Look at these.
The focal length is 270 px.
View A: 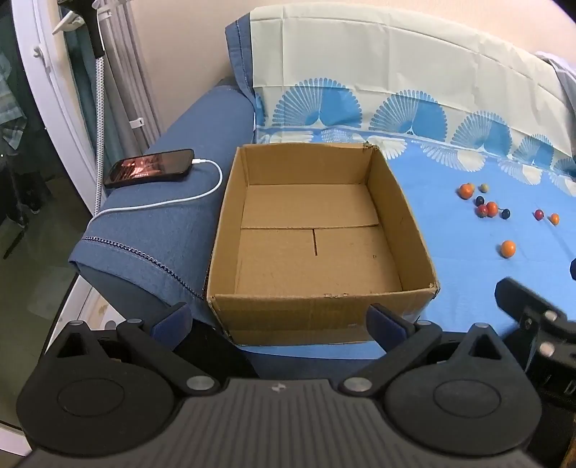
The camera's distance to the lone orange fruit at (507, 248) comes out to 43 centimetres.
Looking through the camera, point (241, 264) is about 45 centimetres away.
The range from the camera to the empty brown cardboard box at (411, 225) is 36 centimetres.
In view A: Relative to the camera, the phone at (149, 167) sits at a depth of 40 centimetres.
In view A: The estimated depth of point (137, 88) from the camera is 81 centimetres.
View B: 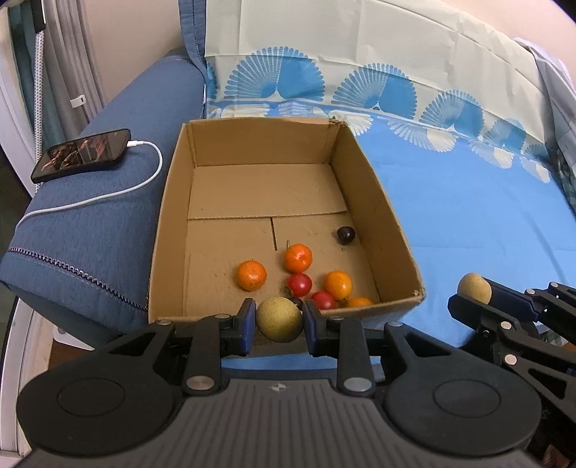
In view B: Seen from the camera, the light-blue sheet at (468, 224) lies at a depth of 49 centimetres.
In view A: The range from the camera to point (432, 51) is 56 centimetres.
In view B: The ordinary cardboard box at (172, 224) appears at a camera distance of 33 centimetres.
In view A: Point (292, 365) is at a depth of 37 centimetres.
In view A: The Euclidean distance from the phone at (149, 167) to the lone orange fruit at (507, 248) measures 73 centimetres.
